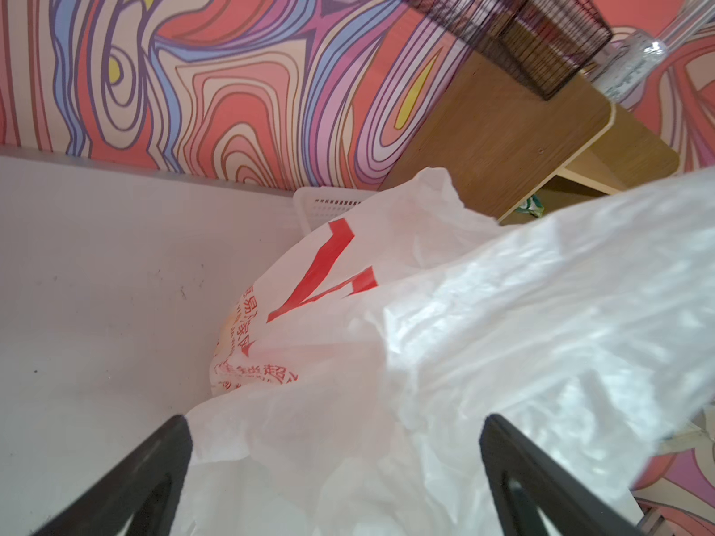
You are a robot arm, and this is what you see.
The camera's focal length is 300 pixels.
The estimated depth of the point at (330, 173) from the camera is 66.6 cm.
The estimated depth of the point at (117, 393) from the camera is 31.1 cm.
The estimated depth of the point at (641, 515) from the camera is 63.0 cm.
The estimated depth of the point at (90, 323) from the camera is 33.0 cm.
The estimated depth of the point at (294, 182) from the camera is 64.4 cm.
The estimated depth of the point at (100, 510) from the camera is 5.7 cm.
